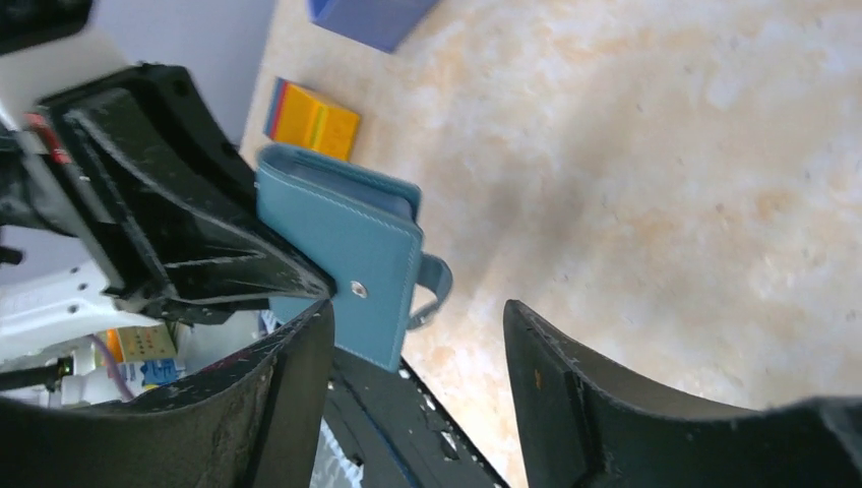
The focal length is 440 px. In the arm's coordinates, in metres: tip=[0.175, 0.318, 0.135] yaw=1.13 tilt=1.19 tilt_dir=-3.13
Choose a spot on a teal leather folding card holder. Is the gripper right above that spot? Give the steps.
Teal leather folding card holder: pixel (336, 207)
Going straight down, the gripper lands at: (595, 304)
Offset right in the picture ~ -0.039 m
Offset up in the picture ~ 0.039 m
Picture right, in the arm's axes = (cos(yaw), sin(yaw)) = (cos(1.13), sin(1.13)) = (0.427, 0.904)
Picture up, in the arm's axes = (-sin(yaw), cos(yaw)) = (-0.904, 0.427)
Move = offset right * picture right + offset up * picture up = -0.039 * (0.427, 0.904) + 0.039 * (-0.904, 0.427) = (-0.052, -0.019) m
Target = tip + move = (0.175, 0.318) + (-0.052, -0.019) = (0.123, 0.299) m
Length of the move = sqrt((-0.052)**2 + (-0.019)**2) = 0.055 m
Lined up (within 0.02 m)? 0.055 >= 0.02, so no
